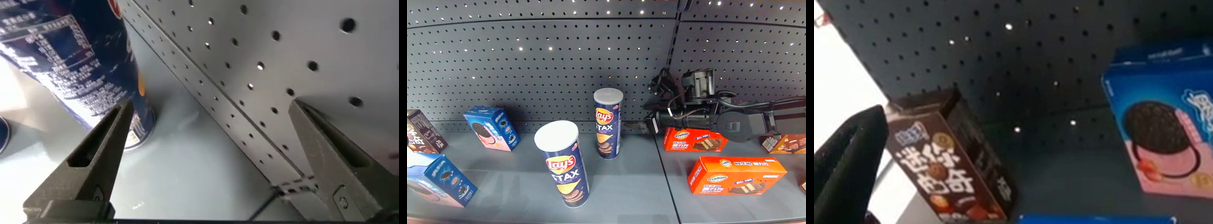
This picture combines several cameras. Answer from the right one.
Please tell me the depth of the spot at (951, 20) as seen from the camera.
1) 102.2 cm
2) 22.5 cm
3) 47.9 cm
3
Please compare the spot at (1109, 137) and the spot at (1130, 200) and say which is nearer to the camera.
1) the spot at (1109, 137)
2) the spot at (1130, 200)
2
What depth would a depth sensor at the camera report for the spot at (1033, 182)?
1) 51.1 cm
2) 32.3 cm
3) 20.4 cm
1
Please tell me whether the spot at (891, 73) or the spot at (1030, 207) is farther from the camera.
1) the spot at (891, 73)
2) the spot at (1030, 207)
1
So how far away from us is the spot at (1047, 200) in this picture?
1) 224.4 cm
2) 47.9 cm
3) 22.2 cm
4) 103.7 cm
2
